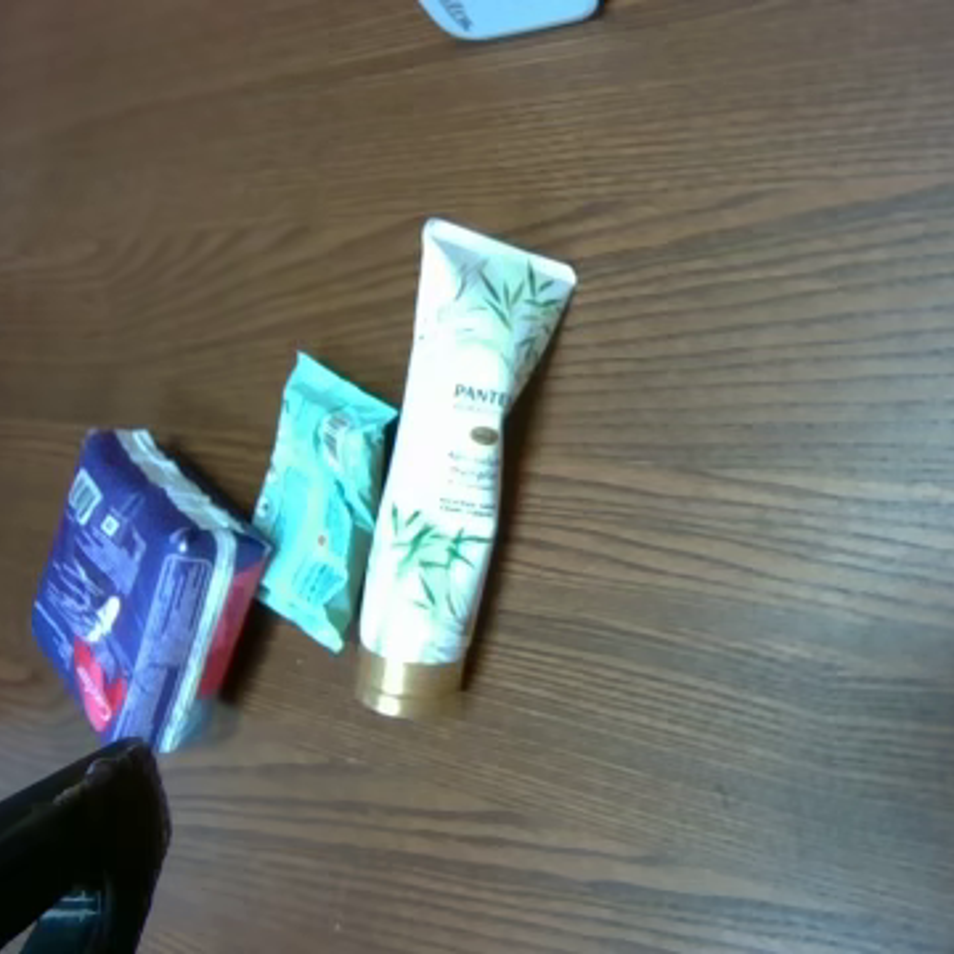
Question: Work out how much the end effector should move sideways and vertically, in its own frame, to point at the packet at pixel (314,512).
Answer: It's 0.131 metres left and 0.124 metres down.

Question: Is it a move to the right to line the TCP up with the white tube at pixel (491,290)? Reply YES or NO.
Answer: NO

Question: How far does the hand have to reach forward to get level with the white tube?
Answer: 0.294 metres more.

